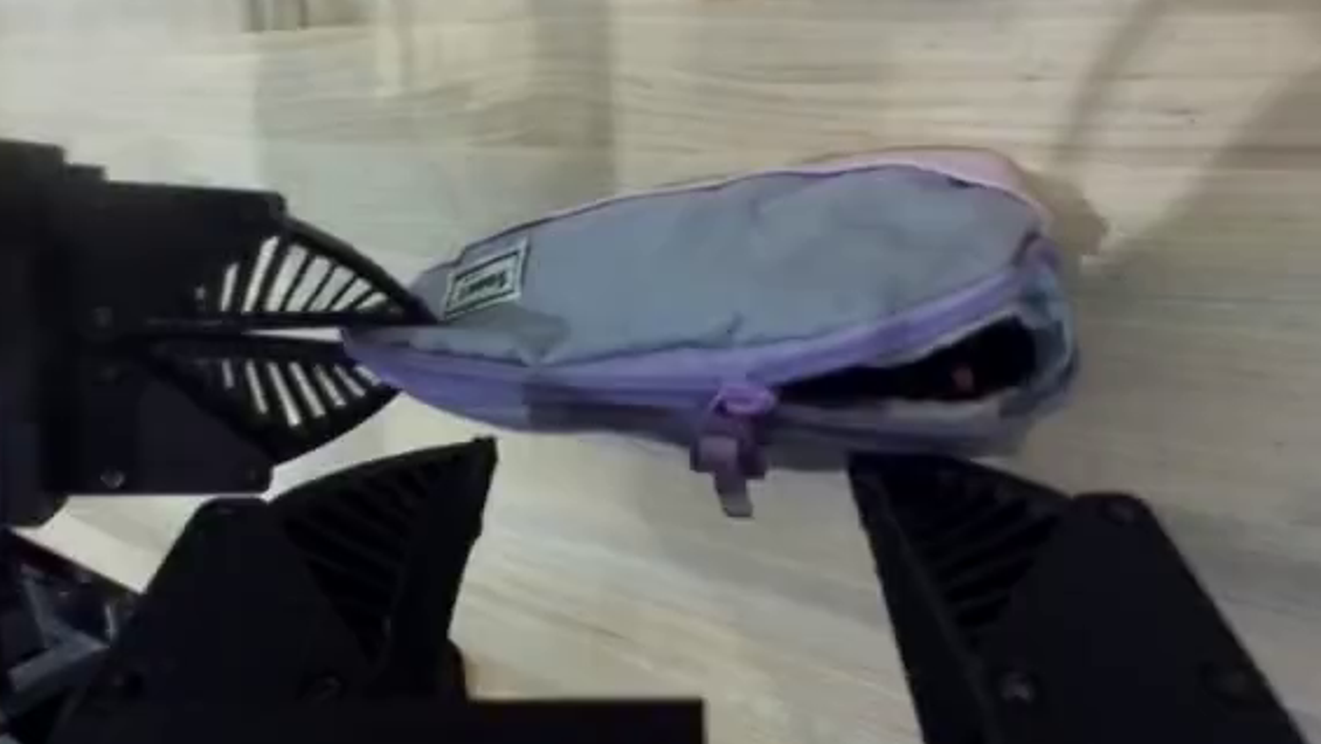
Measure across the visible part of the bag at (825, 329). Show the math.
True size ≈ 16.8 cm
Edges: (429, 403), (1059, 286)
Apparent size = √((1059 − 429)² + (403 − 286)²) = 641 px
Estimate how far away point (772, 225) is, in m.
0.218
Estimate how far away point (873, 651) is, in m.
0.304
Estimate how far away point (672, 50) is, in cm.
27.8
